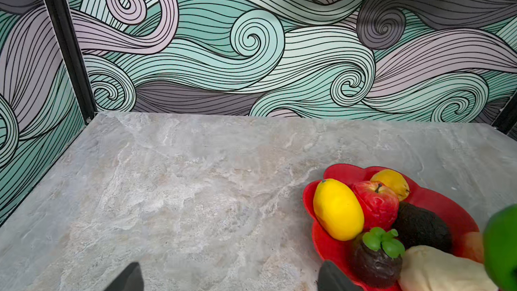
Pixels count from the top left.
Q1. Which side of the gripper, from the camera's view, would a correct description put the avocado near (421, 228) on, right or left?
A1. right

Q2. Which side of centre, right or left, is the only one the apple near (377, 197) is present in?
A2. right

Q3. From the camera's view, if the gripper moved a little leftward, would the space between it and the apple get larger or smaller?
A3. larger

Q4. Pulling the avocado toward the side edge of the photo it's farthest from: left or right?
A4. left

